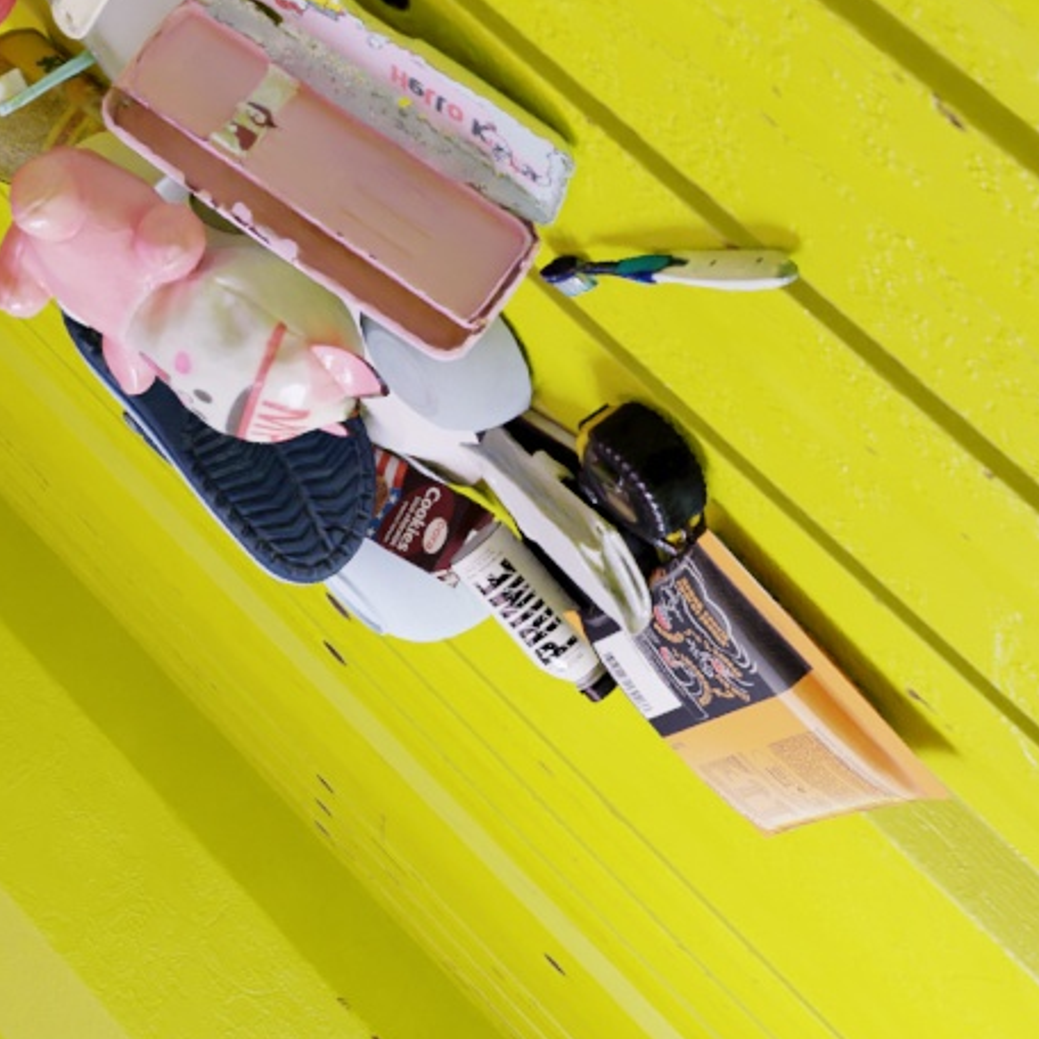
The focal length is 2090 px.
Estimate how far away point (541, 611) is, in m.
1.183
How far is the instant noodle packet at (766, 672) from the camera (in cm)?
105.4
